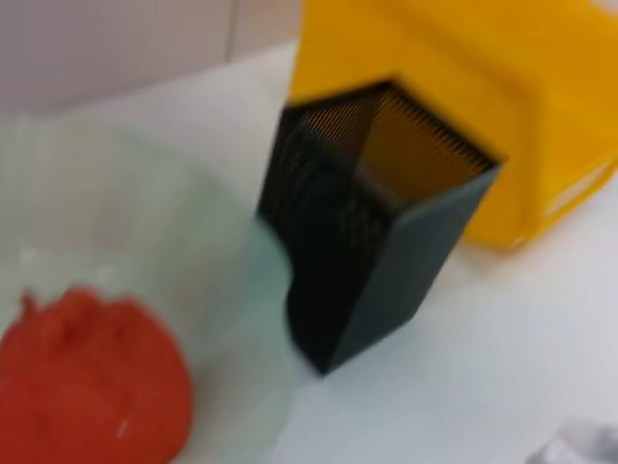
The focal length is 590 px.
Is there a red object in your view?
Yes, there is a red object in view.
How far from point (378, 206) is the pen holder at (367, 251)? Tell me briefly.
Around 2.2 cm, point to point.
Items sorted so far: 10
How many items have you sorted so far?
I have sorted 10 items so far.
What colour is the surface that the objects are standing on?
The objects are standing on a white surface.
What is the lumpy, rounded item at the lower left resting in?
It is resting in a pale, translucent bowl.
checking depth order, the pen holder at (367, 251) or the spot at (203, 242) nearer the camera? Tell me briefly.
Going with the pen holder.
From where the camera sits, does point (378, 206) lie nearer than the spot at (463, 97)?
Yes
